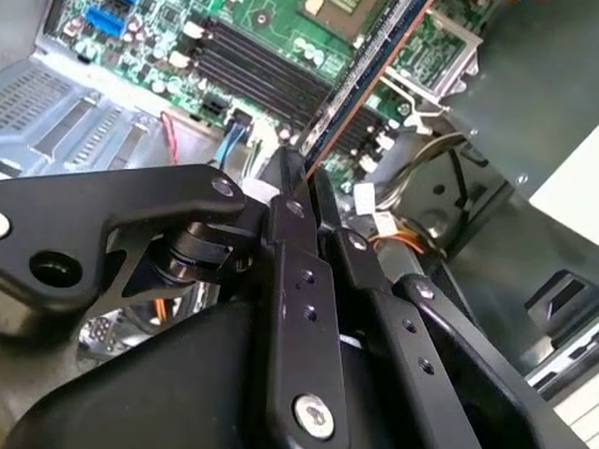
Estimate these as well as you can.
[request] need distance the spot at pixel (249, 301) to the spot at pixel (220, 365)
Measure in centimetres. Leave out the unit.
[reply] 1.9
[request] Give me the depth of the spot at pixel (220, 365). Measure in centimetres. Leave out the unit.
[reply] 7.3
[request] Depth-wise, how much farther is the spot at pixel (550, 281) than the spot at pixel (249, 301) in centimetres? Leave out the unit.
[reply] 18.0
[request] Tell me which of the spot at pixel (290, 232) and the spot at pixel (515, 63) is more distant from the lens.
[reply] spot at pixel (515, 63)
